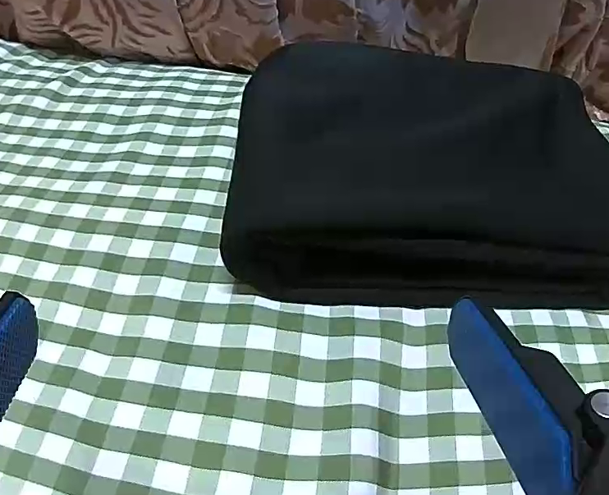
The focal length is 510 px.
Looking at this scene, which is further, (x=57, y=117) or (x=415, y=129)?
(x=57, y=117)

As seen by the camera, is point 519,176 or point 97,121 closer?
point 519,176

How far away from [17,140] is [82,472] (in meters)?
0.316

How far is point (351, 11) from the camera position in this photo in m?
0.431

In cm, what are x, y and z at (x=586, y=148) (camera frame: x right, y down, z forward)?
(21.3, -6.4, 33.3)

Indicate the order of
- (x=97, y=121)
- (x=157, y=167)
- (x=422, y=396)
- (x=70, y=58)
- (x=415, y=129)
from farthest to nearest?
1. (x=70, y=58)
2. (x=97, y=121)
3. (x=157, y=167)
4. (x=415, y=129)
5. (x=422, y=396)

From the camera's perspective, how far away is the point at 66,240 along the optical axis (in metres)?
0.310

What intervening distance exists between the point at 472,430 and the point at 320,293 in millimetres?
115

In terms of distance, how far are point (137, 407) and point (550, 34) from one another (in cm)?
47.9

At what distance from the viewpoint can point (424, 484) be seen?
0.215 meters

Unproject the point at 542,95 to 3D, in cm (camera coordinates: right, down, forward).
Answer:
(19.5, -11.3, 36.3)

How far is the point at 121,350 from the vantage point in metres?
0.257

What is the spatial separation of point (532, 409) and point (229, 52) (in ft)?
1.593

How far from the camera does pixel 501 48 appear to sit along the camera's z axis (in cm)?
45.6

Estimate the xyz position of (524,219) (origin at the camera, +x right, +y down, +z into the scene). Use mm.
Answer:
(126, -12, 273)

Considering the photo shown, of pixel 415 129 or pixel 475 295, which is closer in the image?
pixel 475 295

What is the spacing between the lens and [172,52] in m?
0.505

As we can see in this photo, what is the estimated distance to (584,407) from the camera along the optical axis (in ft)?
0.246

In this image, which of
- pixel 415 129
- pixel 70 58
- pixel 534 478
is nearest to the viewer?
pixel 534 478

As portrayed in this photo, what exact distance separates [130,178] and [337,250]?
18.0 cm

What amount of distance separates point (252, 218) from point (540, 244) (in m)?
0.163

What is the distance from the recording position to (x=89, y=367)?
0.803 ft

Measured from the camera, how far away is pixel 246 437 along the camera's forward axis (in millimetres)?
226
